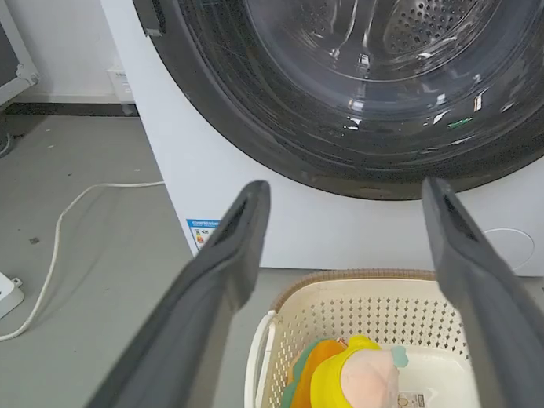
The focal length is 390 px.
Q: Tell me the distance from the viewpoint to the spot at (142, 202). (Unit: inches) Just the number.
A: 36.2
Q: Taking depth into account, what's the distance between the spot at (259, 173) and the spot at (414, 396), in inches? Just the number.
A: 14.4
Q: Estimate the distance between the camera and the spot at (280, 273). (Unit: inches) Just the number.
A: 27.4
